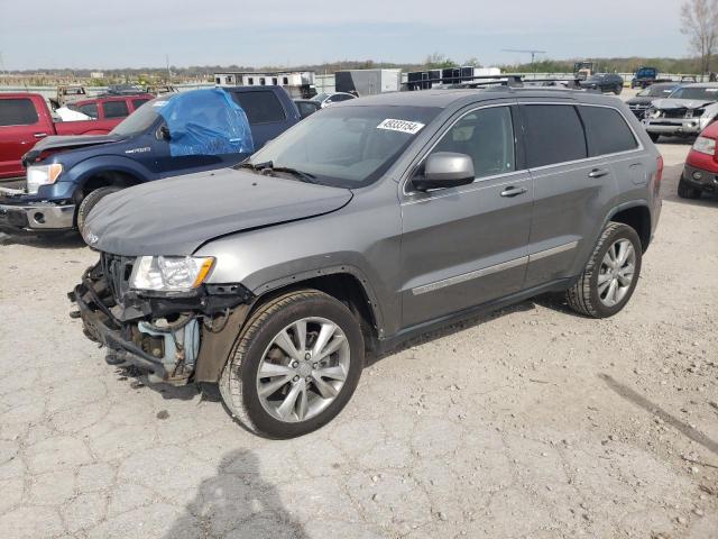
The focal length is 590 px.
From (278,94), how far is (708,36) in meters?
58.5

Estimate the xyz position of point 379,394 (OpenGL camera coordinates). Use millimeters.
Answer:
(132, -795, -3727)

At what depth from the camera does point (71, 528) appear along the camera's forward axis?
2619 millimetres

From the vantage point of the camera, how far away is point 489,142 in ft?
12.9

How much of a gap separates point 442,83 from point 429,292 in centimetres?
303

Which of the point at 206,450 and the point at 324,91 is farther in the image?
the point at 324,91

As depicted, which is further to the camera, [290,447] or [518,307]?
[518,307]

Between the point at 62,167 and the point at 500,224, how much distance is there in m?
5.32

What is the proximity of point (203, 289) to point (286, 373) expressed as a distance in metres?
0.65

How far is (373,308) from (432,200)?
74cm

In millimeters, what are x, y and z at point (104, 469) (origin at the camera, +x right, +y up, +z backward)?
(-1307, -1030, -3016)

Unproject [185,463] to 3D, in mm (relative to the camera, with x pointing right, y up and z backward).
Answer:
(-908, -1014, -3072)

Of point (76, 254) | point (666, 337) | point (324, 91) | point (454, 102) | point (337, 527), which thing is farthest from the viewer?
point (324, 91)

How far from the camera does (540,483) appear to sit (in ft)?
9.52

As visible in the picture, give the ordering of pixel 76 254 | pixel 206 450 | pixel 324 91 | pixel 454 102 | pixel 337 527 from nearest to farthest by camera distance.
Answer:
1. pixel 337 527
2. pixel 206 450
3. pixel 454 102
4. pixel 76 254
5. pixel 324 91

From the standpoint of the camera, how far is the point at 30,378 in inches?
155

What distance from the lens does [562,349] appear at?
4.36 meters

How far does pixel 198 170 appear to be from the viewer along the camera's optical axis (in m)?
7.61

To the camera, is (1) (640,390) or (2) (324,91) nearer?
(1) (640,390)

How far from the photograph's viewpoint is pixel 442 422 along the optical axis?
3.42 metres

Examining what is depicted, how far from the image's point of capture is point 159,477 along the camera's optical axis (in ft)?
9.70

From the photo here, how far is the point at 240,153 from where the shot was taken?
7.94 metres

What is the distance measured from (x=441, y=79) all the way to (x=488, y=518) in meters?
4.10
